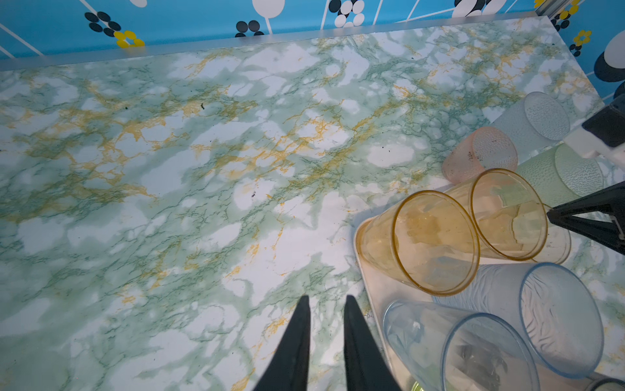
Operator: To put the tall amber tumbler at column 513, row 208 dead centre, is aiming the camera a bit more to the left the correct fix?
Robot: No.
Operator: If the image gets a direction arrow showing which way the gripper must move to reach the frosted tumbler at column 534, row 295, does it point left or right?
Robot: Right.
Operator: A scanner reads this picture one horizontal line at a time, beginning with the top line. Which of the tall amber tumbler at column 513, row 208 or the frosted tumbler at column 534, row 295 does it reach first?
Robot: The tall amber tumbler.
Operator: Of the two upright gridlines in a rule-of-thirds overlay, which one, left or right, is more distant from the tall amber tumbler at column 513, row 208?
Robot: Left.
